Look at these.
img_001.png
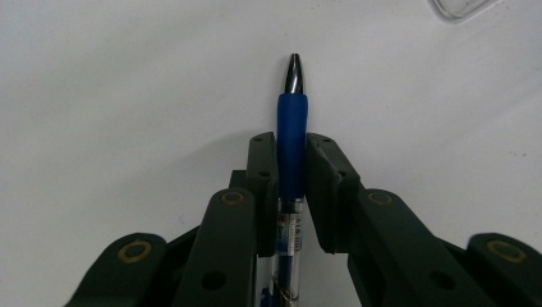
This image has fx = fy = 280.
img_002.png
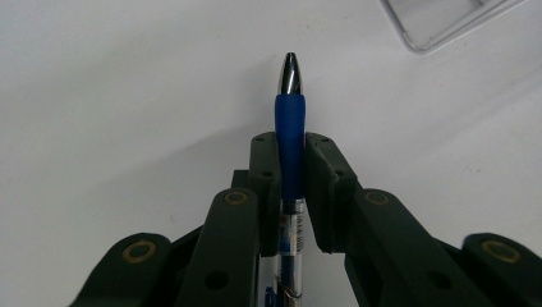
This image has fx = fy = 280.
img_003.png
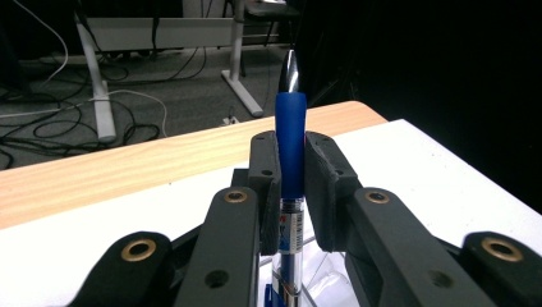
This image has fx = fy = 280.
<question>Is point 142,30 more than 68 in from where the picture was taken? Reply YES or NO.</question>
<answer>NO.</answer>
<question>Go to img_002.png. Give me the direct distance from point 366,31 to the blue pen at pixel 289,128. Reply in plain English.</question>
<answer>Straight-line distance, point 366,31 to the blue pen at pixel 289,128: 2.9 in.</answer>
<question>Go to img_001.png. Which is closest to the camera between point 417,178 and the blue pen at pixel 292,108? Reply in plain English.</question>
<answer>Weighing point 417,178 against the blue pen at pixel 292,108 for camera distance, the nearer is the blue pen at pixel 292,108.</answer>
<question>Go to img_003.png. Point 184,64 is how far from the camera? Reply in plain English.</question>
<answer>Relative to the camera, point 184,64 sits at a depth of 75.0 in.</answer>
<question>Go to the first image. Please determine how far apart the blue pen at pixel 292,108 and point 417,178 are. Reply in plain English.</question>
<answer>Going straight from the blue pen at pixel 292,108 to point 417,178 covers 2.4 in.</answer>
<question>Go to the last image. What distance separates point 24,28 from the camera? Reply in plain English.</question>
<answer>The z-distance from the camera to point 24,28 is 57.9 in.</answer>
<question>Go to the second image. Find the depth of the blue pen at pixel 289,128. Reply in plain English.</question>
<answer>The distance from the camera to the blue pen at pixel 289,128 is 3.5 in.</answer>
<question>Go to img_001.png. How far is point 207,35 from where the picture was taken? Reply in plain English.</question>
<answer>Point 207,35 is at a depth of 4.2 in.</answer>
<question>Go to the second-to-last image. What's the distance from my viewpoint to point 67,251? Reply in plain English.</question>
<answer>The camera depth at point 67,251 is 4.4 in.</answer>
